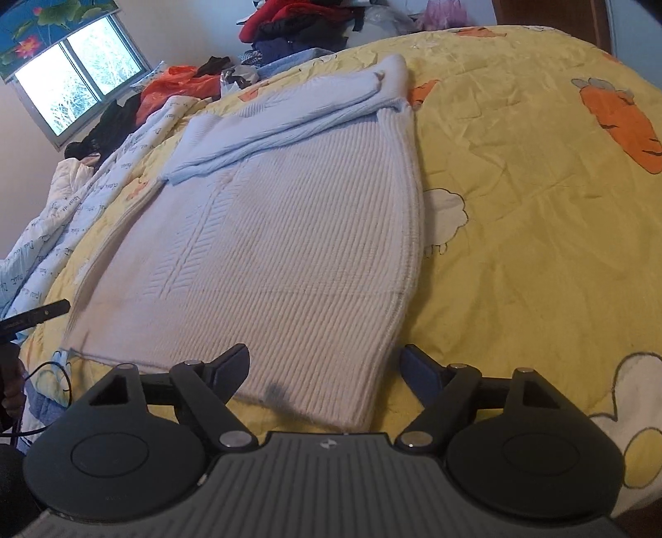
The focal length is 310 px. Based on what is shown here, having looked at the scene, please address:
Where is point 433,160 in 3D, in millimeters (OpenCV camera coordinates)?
(92, -101, 244)

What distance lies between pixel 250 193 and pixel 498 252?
0.825ft

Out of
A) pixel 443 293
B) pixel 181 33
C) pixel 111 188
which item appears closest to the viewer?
pixel 443 293

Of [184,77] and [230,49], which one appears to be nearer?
[184,77]

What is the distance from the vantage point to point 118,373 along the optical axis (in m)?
0.072

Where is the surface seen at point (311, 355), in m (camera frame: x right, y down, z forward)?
(-0.009, 0.045, 0.173)

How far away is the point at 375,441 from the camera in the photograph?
0.057 meters

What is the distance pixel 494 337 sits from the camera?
140mm

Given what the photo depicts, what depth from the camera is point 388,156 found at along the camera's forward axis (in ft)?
0.886

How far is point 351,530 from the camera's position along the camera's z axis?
35mm

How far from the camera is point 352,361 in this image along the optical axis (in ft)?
0.515

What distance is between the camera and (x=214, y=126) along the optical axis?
0.502 m

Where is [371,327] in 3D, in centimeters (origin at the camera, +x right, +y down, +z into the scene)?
(2.4, 2.7, 16.4)

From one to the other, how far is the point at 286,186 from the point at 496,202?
19.6 cm

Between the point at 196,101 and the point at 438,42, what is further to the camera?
the point at 196,101

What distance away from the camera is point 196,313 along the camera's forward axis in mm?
233

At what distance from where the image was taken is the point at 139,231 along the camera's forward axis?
1.317 feet

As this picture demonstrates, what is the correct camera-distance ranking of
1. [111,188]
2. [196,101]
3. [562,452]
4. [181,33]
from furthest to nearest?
[181,33] > [196,101] > [111,188] > [562,452]

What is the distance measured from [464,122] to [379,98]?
0.345 ft

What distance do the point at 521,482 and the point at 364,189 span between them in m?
0.236

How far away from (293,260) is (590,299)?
202 mm

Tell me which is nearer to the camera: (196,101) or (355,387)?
(355,387)

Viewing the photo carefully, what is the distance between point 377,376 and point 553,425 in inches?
4.00
